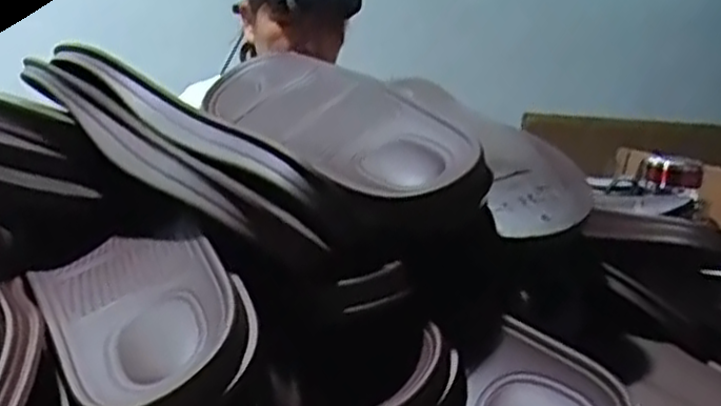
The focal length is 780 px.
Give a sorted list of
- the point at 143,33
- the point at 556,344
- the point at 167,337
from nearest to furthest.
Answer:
the point at 167,337, the point at 556,344, the point at 143,33

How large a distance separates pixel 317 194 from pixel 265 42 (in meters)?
0.914

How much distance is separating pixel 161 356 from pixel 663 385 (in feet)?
0.957

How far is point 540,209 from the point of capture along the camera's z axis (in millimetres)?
450

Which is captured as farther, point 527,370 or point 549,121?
point 549,121

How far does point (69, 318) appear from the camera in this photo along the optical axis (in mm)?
353

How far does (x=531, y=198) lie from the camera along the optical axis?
18.04 inches

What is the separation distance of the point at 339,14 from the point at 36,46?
1.144 meters

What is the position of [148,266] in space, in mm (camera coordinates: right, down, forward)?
(-100, 30, 370)

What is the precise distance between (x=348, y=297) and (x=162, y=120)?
0.145 metres

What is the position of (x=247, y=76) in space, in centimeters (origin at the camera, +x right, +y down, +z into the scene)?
(-8.5, -9.6, 59.3)

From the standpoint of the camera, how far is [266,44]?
4.058 feet

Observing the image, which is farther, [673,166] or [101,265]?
[673,166]

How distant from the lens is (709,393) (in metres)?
0.430

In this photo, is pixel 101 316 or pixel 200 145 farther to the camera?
pixel 200 145

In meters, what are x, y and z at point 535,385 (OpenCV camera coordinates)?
(0.083, 0.087, 0.372)

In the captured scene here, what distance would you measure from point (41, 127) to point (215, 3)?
130.7cm

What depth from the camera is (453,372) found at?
38.1 cm

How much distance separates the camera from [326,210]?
370 millimetres

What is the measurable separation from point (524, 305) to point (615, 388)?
0.309 ft

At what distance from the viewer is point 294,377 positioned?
36.1 centimetres

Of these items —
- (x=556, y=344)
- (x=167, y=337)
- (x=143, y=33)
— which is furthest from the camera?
(x=143, y=33)

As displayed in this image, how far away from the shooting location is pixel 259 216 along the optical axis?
348mm
